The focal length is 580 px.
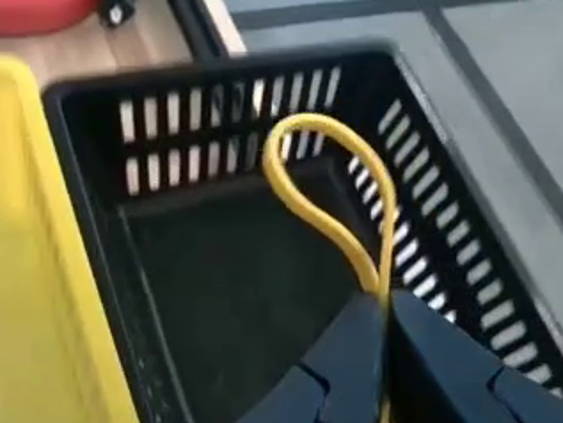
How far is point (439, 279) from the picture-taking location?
188mm

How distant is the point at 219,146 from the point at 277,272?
0.048 m

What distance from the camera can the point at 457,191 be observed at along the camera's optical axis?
0.178 meters

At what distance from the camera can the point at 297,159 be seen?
22.2 cm

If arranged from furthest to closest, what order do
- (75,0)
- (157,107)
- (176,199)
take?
(75,0) → (176,199) → (157,107)

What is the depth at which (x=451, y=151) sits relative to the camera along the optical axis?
0.179 meters

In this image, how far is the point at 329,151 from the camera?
0.224 meters

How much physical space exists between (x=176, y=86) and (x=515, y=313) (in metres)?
0.119

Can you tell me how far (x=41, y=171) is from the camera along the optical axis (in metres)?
0.147

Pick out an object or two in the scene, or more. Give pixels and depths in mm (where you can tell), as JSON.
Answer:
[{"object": "yellow rubber band", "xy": [334, 196]}, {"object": "black slotted basket", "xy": [256, 247], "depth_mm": 207}]

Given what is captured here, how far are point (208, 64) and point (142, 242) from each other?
6.4 centimetres

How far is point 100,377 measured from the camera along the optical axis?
0.412ft

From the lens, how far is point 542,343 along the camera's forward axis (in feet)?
0.512

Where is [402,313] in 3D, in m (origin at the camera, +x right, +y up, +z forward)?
(0.020, -0.016, 0.092)

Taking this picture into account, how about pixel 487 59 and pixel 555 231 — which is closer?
pixel 555 231

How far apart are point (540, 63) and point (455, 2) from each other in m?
0.338

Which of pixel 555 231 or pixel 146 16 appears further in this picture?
pixel 555 231

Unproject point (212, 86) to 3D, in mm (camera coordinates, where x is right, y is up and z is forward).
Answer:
(-20, 38, 180)
